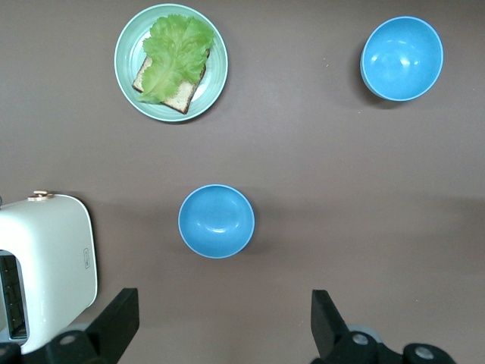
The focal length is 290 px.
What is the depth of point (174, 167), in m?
0.557
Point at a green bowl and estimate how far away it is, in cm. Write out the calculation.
Pixel: (130, 56)
Edges: (114, 62), (227, 62)
Span in the image = 227 - 114 = 113 px
Actual span ≈ 19.8 cm
Depth = focal length · actual span / span in the image = 290 · 19.8 / 113 = 50.8 cm
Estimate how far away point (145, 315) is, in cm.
59.8
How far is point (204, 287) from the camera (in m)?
0.589
